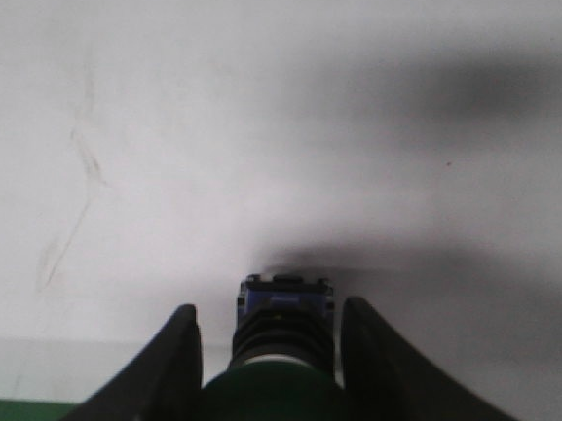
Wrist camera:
Tell me the distance from the camera to point x=447, y=335. In inches, please. 6.7 in
Camera-to-point x=198, y=70 range in inches? 6.4 in
Between point x=323, y=366 and point x=536, y=398, which is at greater depth? point x=536, y=398
How far from the camera would you say point x=4, y=281 is in inches? 6.9 in
How much distance separates the camera from point x=501, y=88 in inches? 6.3 in
How far back from the lens is point x=115, y=192 in inches? 6.7 in
Please compute the straight-line distance between point x=501, y=88 and point x=4, y=281. In inches, please. 7.3 in
